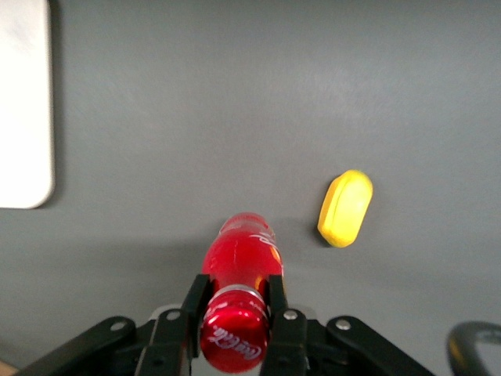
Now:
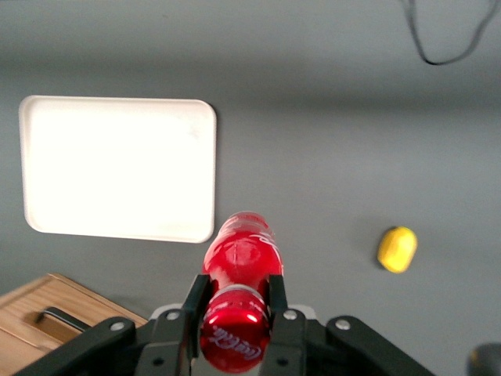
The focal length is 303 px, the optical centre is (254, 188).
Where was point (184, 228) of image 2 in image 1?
[10, 187]
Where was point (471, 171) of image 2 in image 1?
[458, 80]
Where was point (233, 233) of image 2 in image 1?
moved
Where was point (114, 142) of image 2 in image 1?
out of view
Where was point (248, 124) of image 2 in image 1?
[104, 15]
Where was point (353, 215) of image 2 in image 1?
[275, 158]
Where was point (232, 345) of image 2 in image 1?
moved
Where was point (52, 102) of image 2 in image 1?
out of view
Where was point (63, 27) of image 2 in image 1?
out of view
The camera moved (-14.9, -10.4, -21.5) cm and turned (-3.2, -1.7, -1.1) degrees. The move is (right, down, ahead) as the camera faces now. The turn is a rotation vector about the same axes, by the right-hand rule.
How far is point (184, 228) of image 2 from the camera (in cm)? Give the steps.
In image 1: (10, 187)
Lens distortion: small
Without the rotation = (10, 187) rotated by (3.2, 1.7, 1.1) degrees = (24, 166)
Shift in x = 24 - 184 = -160 px
Pixels from centre = 24 - 254 = -230 px
Depth = (focal length * move right - pixels from centre * move ahead) / shift = (303 * (-14.9) - (-230) * (-21.5)) / (-160) = (-4514.7 - 4945) / (-160) = -9459.7 / (-160) = 59.1 cm
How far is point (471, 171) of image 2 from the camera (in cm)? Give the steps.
In image 1: (458, 80)
Lens distortion: small
Without the rotation = (458, 80) rotated by (3.2, 1.7, 1.1) degrees = (478, 62)
Shift in y = 62 - 171 = -109 px
Pixels from centre = 62 - 188 = -126 px
Depth = (focal length * move down - pixels from centre * move ahead) / shift = (303 * (-10.4) - (-126) * (-21.5)) / (-109) = (-3151.2 - 2709) / (-109) = -5860.2 / (-109) = 53.8 cm
